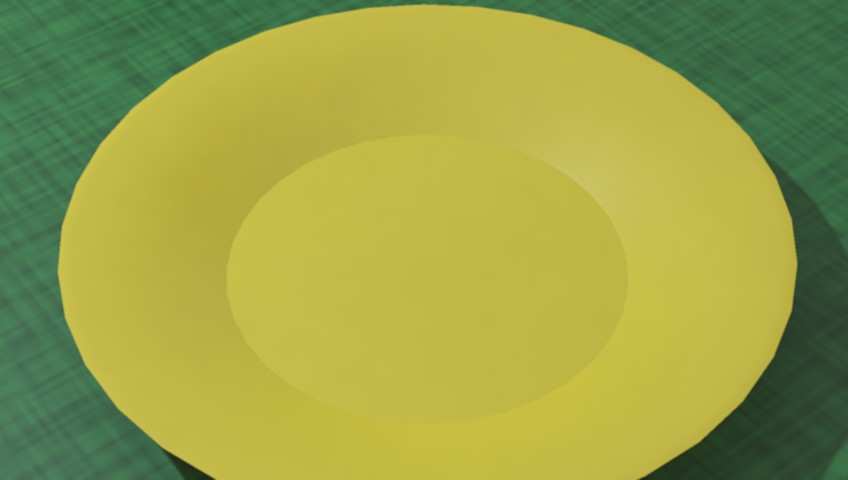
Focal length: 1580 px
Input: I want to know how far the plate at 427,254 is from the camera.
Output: Approximately 0.382 m
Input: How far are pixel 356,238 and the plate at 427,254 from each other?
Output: Approximately 0.018 m
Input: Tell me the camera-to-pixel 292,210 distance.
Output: Approximately 0.393 m
